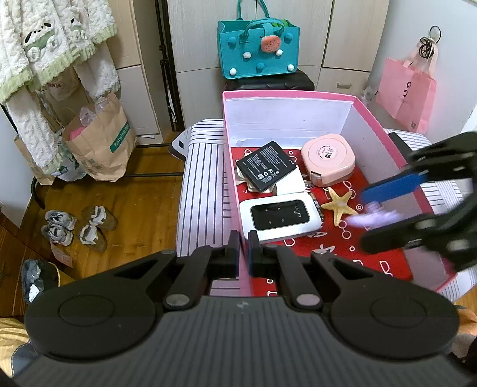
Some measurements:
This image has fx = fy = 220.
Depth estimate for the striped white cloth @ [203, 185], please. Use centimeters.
31.0 centimeters.

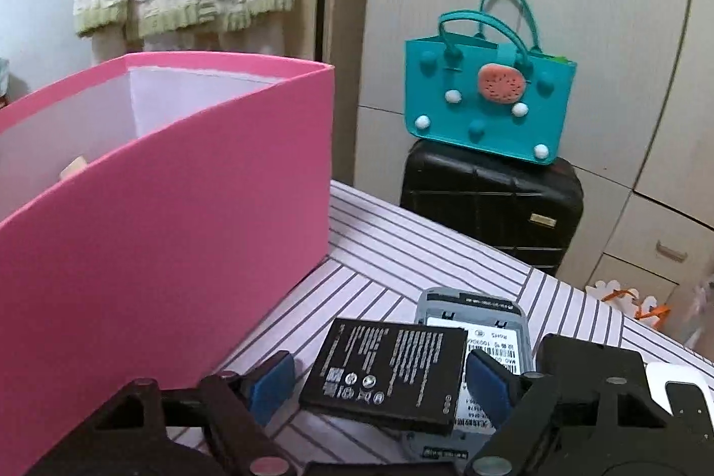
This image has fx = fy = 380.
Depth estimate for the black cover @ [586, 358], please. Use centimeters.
15.6 centimeters.

